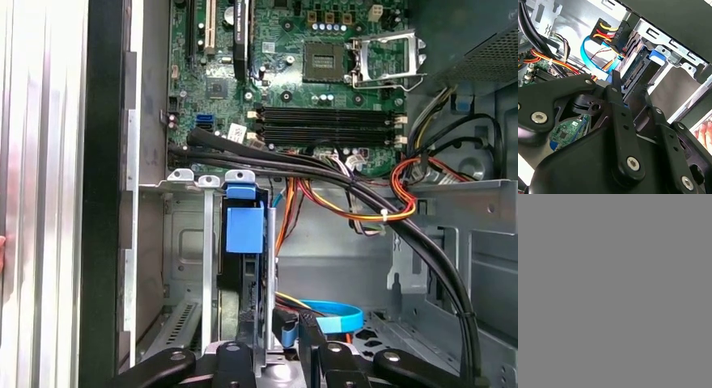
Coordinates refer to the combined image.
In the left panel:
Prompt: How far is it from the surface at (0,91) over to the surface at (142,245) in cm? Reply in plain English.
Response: The actual distance between the surface at (0,91) and the surface at (142,245) is close to 24.5 cm.

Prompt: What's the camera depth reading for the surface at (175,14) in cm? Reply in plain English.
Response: The surface at (175,14) is at a depth of 32.6 cm.

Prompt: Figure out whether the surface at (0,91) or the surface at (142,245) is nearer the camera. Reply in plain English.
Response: Between the surface at (142,245) and the surface at (0,91), the lens is nearest to the surface at (142,245).

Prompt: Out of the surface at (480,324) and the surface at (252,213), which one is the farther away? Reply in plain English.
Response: Given the surface at (480,324) and the surface at (252,213), the farther one from the lens is the surface at (480,324).

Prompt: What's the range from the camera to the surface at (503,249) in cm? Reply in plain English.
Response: The depth at the surface at (503,249) is 20.2 cm.

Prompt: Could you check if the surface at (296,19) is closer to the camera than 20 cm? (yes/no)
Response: No

